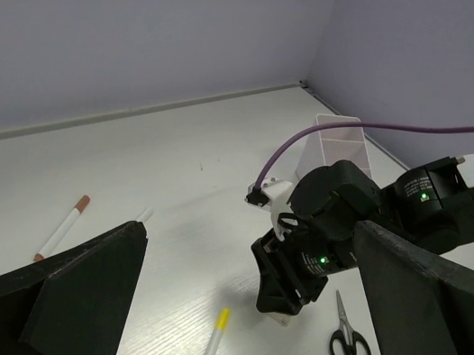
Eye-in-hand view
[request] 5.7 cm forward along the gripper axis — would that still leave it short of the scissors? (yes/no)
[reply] yes
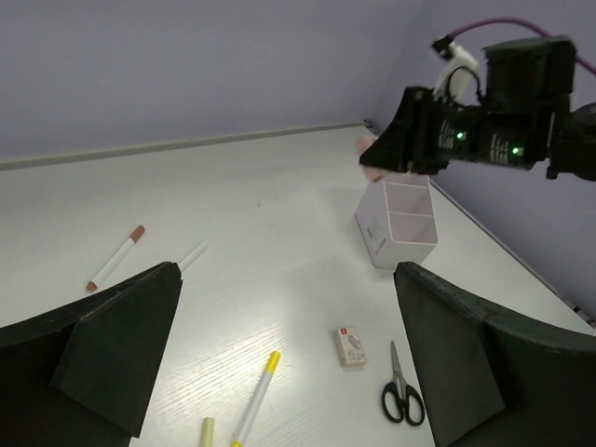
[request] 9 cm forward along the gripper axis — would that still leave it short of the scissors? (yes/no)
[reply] no
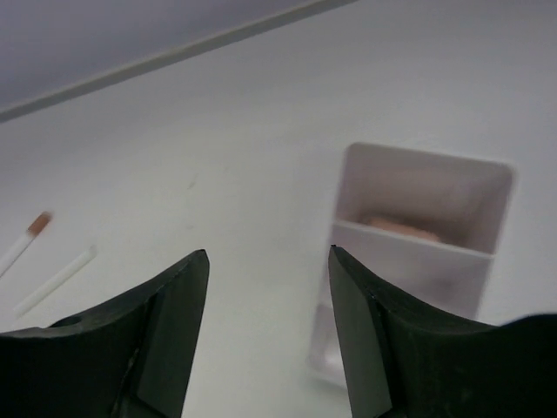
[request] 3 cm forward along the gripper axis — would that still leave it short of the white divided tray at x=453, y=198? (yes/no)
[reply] yes
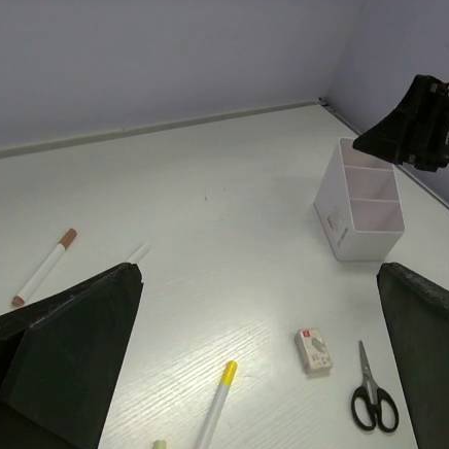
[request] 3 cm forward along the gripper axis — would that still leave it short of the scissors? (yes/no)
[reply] yes
